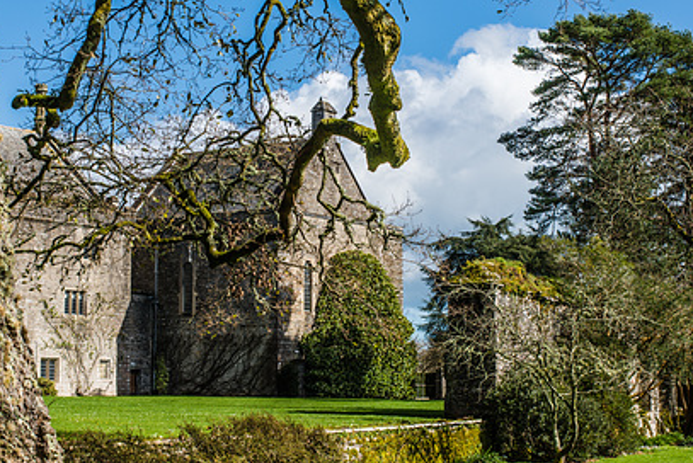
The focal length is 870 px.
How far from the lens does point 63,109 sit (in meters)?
8.38

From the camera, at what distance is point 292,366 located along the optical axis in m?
30.8

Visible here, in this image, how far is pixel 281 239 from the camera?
8.35 m

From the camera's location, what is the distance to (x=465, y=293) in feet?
56.3

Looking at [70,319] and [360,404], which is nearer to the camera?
[360,404]

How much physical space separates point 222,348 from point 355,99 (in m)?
24.9

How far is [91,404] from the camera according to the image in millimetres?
22136

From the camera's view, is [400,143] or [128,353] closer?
[400,143]

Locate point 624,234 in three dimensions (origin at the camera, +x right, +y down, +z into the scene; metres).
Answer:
(7.34, 0.07, 23.30)

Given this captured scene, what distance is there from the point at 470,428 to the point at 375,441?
3173 mm

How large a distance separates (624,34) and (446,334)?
20.7 meters

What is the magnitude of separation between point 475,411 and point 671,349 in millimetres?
4575

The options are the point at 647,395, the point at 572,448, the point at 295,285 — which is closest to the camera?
the point at 572,448

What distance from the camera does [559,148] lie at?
35611mm

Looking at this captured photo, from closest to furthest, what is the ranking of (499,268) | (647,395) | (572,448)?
1. (572,448)
2. (499,268)
3. (647,395)

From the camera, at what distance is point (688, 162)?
20.9 meters

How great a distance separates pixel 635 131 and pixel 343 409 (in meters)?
10.5

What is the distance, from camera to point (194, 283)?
1317 inches

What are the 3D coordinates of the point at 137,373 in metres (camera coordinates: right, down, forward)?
(-8.08, 5.48, 33.62)

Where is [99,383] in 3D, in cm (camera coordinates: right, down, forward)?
(-904, 558, 3188)

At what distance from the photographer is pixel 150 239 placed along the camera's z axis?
9587 millimetres

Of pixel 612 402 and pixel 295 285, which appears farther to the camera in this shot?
pixel 295 285

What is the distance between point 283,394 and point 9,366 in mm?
25766
